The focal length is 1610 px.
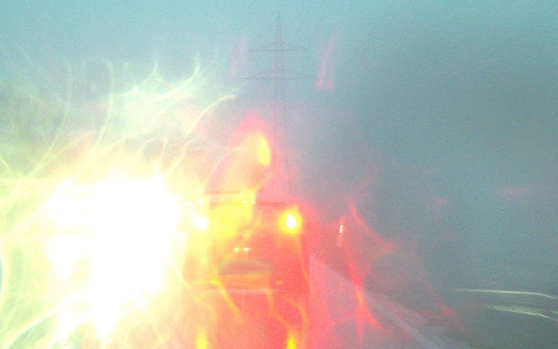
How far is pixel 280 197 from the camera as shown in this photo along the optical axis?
791 inches

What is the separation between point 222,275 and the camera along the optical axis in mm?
19973

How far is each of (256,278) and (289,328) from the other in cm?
76

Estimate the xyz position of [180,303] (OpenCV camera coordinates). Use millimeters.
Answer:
(-1222, 1581, 19856)

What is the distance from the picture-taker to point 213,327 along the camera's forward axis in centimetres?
1999

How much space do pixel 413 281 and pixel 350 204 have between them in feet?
48.7

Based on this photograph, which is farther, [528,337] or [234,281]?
[234,281]

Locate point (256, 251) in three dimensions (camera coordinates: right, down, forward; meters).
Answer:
(-0.29, 0.96, 20.01)

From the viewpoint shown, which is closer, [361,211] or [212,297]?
[212,297]

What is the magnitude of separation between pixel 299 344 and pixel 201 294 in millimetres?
1380

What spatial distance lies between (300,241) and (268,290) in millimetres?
730

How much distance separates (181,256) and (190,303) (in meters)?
0.59

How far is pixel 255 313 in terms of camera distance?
19933mm

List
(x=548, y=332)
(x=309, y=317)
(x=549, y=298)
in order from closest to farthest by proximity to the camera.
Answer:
(x=548, y=332), (x=549, y=298), (x=309, y=317)

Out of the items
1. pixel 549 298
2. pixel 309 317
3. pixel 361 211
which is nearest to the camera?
pixel 549 298

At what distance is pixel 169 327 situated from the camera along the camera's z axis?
1991 centimetres

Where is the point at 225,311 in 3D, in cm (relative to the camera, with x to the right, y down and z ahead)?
(-67, 169, 1997)

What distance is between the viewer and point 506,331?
1551cm

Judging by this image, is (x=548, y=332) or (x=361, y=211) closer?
(x=548, y=332)

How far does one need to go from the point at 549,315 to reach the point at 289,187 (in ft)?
19.9

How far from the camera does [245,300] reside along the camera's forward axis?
65.5ft

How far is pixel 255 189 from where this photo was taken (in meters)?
20.4

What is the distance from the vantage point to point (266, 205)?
20372 mm
